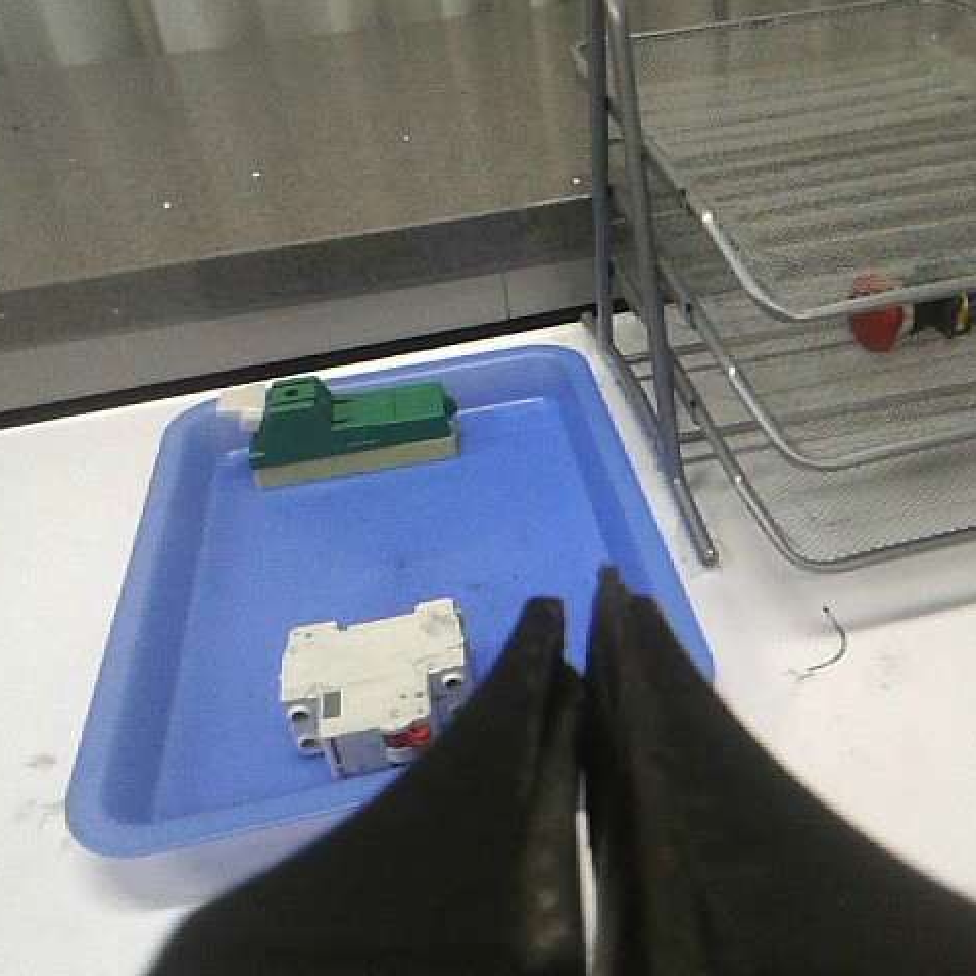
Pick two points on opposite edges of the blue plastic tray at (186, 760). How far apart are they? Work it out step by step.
Physical span ~ 26.0 cm
Edge pixels: (108, 647), (648, 512)
Span in pixels = sqrt((648 - 108)**2 + (647 - 512)**2) = 557 px
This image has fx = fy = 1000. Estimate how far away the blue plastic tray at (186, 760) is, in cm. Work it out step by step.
Depth = focal length * physical span / span in pixels = 1000 * 26.0 / 557 = 46.7 cm
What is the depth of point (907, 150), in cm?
54.9
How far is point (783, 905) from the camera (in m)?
0.06
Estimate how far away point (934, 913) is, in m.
0.06
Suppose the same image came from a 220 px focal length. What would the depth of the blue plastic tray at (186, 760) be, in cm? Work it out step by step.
Depth = focal length * physical span / span in pixels = 220 * 26.0 / 557 = 10.3 cm
